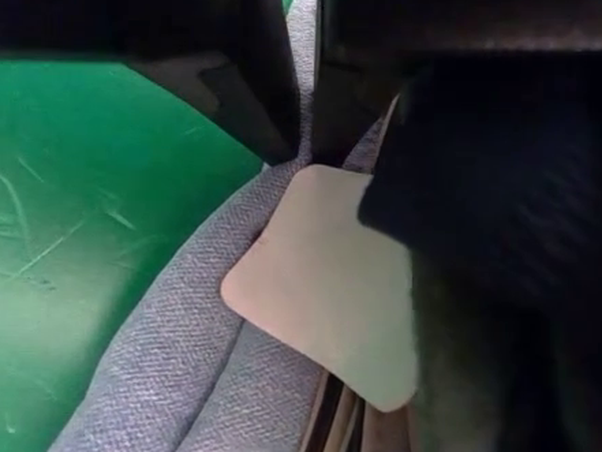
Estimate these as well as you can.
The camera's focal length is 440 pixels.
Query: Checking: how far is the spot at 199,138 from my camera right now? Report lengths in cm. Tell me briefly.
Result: Somewhere near 12.1 cm.
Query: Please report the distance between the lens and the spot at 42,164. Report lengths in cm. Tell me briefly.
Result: Roughly 10.6 cm from the viewpoint.
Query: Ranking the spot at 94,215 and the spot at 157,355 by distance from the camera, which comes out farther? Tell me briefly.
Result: The spot at 94,215 is further away.
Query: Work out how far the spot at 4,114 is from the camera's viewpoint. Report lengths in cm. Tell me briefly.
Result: That's 10.3 cm.
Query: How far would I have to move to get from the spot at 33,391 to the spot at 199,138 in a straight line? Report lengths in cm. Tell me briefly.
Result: About 7.0 cm apart.
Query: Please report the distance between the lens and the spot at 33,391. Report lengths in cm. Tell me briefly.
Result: Roughly 10.3 cm from the viewpoint.
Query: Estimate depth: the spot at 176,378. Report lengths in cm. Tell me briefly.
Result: It's 8.9 cm away.
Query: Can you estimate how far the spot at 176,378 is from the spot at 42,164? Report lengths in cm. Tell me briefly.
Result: 5.8 cm
